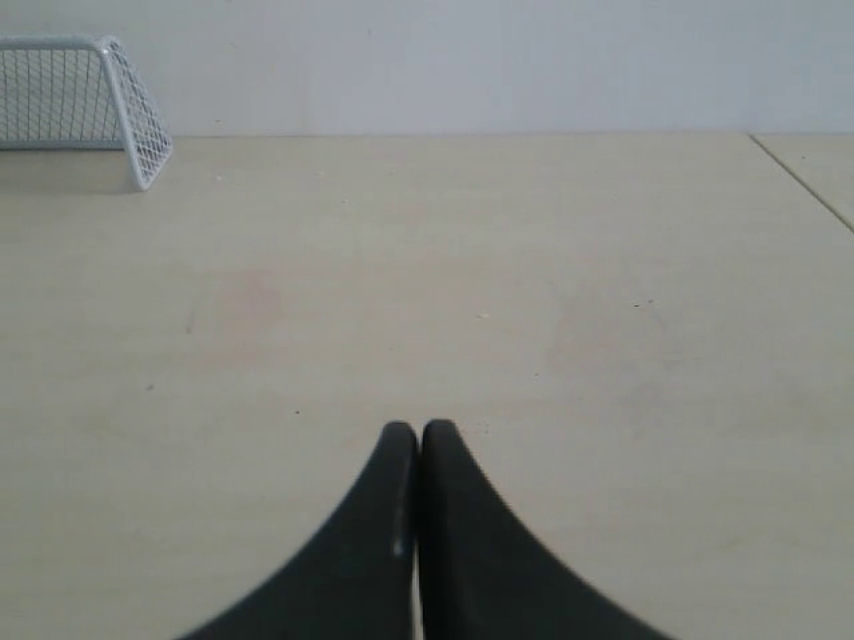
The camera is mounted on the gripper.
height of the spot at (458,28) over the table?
4.3 inches.

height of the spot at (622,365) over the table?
0.0 inches.

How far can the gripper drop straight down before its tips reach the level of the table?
6.8 inches.

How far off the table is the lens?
10.6 inches.

